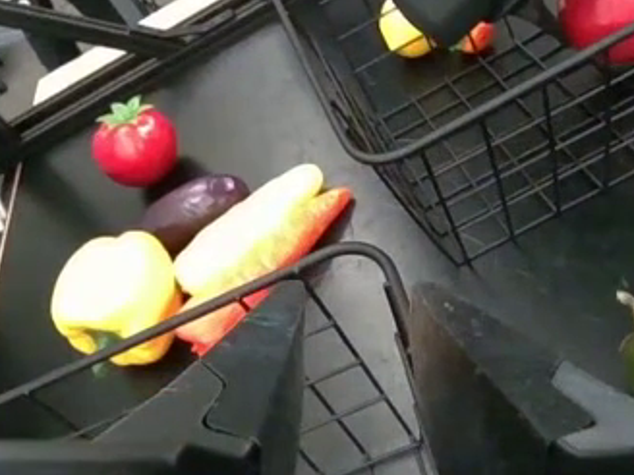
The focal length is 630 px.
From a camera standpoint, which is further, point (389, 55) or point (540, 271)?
point (389, 55)

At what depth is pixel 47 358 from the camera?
46.7cm

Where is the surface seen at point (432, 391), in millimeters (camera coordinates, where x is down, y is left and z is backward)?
(23, -17, -94)

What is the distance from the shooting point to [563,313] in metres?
0.316

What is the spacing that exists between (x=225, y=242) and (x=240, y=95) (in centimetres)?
21.9

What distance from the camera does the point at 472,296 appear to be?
0.344m

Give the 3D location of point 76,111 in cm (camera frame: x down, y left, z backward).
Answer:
(-13.8, 26.3, -68.0)

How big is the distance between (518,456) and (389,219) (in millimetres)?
340

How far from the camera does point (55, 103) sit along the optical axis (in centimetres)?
71.5

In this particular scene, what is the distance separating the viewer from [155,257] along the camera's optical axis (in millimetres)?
400

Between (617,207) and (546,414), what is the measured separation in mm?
308

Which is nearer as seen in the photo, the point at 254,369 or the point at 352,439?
the point at 254,369

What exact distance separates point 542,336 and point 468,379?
0.832ft

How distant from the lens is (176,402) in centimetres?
6.6

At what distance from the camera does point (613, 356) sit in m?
0.293

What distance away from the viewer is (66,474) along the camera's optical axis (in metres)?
0.035

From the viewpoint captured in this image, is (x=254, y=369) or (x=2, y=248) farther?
(x=2, y=248)

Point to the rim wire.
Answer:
(346, 246)
